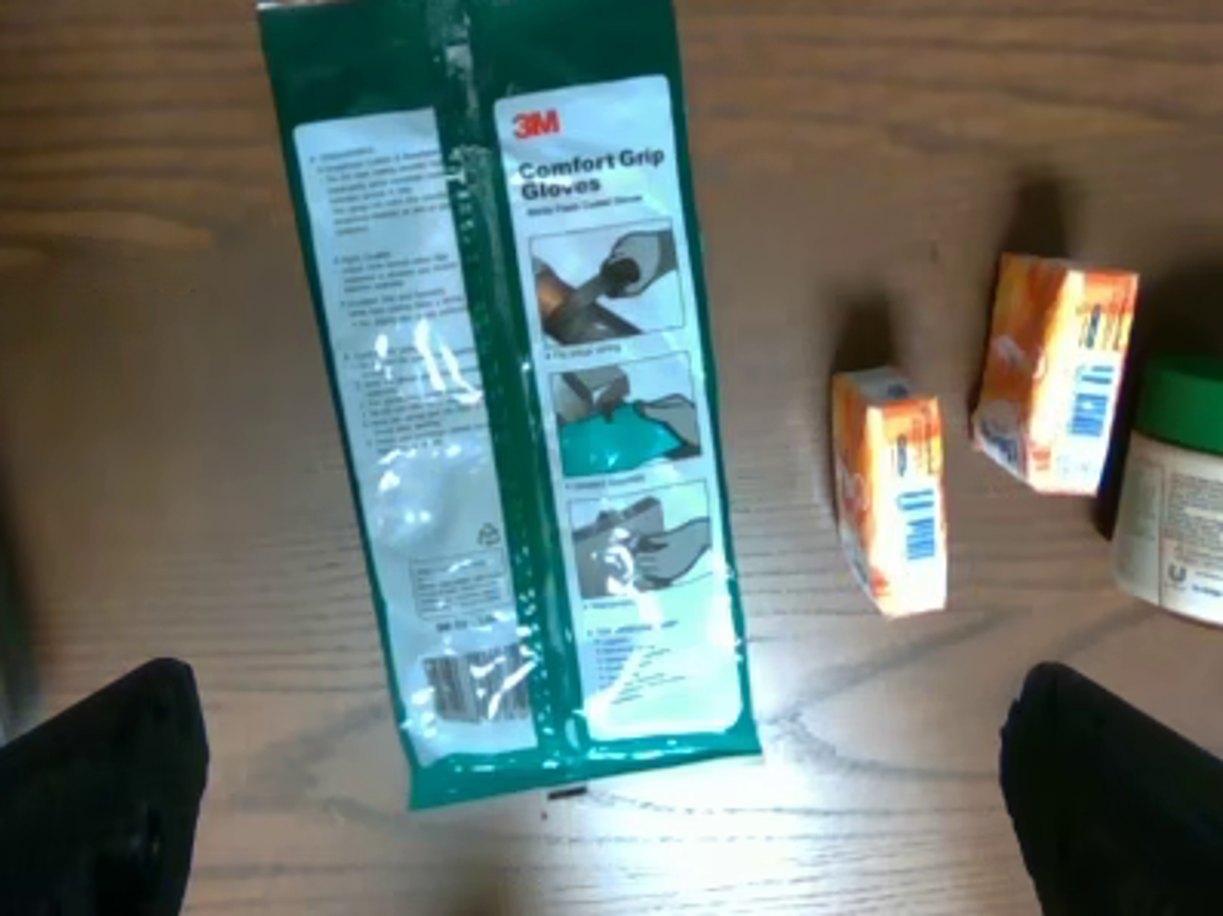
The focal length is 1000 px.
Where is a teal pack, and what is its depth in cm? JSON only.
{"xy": [477, 84], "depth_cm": 33.7}
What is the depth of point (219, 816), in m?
0.398
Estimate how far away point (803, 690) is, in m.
0.397
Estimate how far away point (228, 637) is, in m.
0.382
